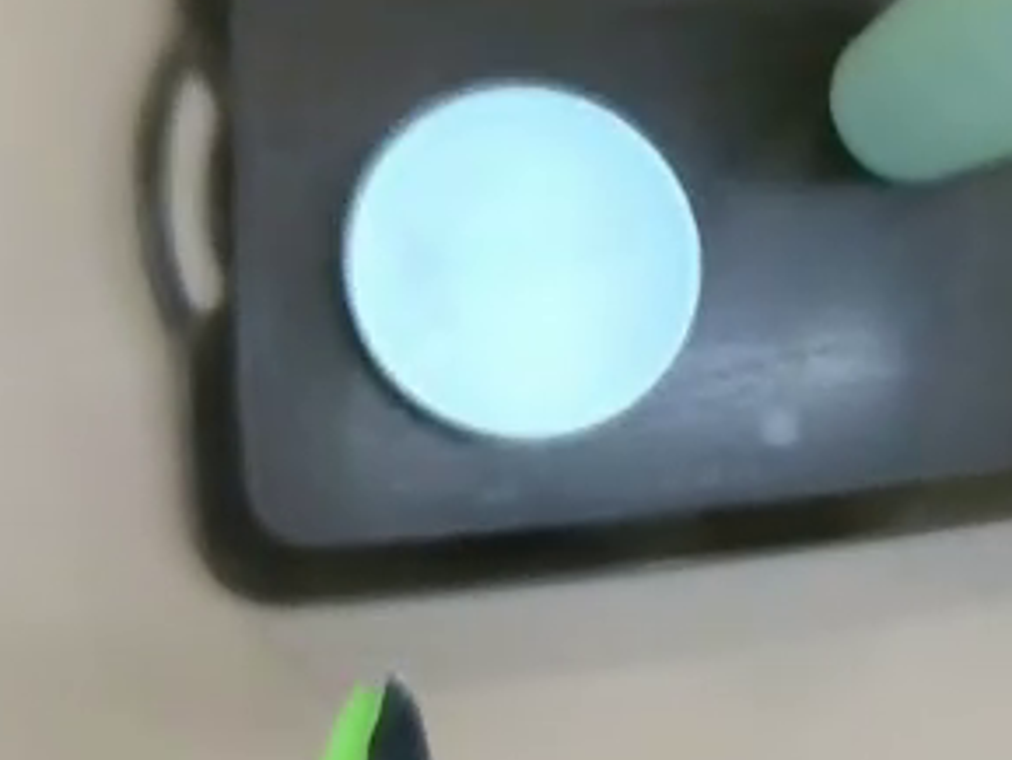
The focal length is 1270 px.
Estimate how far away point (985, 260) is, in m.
0.564
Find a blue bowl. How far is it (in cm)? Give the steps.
Position in the image: (527, 260)
Endpoints: (341, 262), (698, 262)
Size in the image = 698 - 341 = 357 px
Actual size ~ 12.1 cm
Depth = focal length * actual size / size in the image = 1270 * 12.1 / 357 = 43.0 cm
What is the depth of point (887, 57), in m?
0.468
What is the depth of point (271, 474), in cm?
41.8
